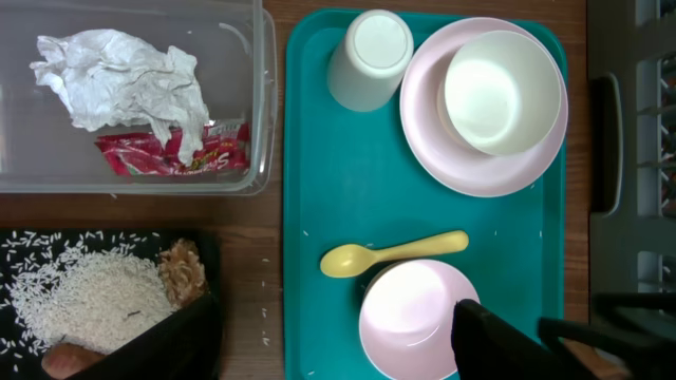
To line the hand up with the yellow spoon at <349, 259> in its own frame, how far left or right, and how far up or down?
Right by 0.010 m / down by 0.145 m.

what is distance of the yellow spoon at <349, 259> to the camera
0.351 m.

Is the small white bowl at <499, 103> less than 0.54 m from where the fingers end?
Yes.

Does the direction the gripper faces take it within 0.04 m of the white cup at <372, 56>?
No.

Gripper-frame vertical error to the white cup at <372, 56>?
Up by 0.048 m.

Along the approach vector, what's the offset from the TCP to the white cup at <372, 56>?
0.224 m.

